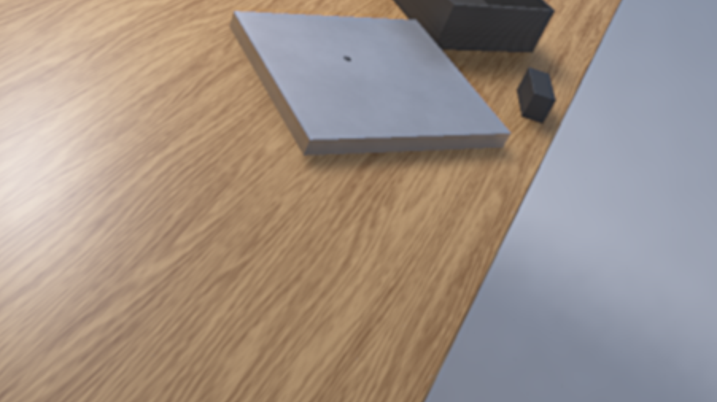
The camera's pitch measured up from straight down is 52°.
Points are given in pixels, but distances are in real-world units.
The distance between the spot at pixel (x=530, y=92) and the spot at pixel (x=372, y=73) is 14 centimetres.
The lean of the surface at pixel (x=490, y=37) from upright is 0°.
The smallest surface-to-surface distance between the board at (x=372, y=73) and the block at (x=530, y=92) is 5 centimetres.
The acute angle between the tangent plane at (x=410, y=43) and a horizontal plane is 0°.
